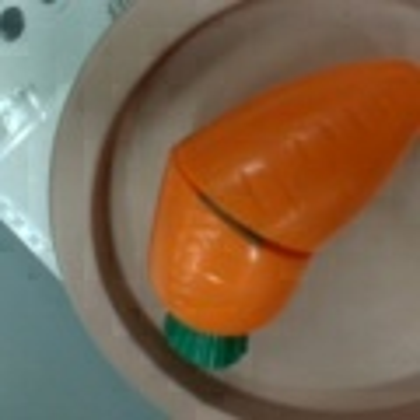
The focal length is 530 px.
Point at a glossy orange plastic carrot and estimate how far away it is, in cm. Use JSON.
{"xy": [246, 201], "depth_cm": 9.2}
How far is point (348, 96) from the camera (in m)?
0.095
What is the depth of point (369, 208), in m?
0.130
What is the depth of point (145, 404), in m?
0.214
